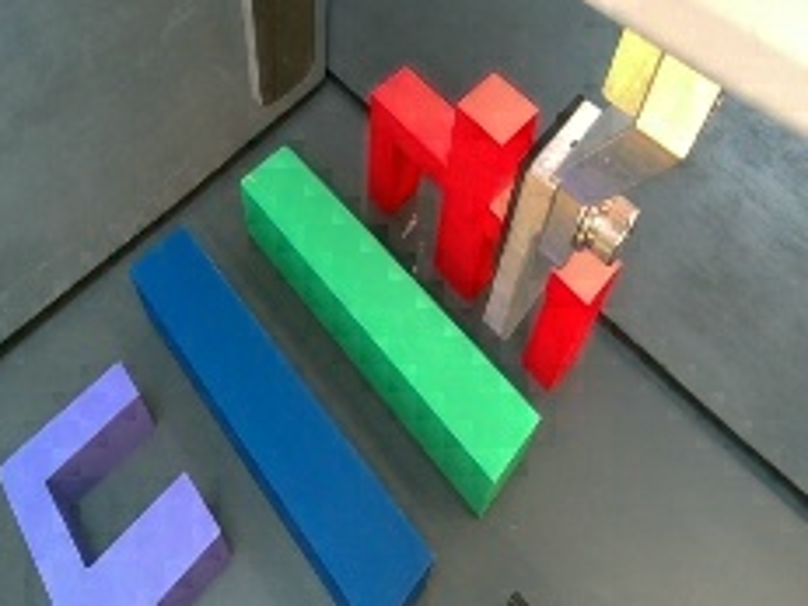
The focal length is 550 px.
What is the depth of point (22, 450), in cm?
26.8
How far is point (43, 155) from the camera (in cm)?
32.7
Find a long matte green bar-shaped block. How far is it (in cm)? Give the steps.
Location: (456, 404)
Opposite edges: (351, 354), (424, 295)
Size in pixels = √((424 − 351)² + (354 − 295)²) = 94 px
Real size ≈ 4.9 cm
Depth = focal length × real size / size in pixels = 550 × 4.9 / 94 = 28.7 cm
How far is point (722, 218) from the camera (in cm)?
29.7
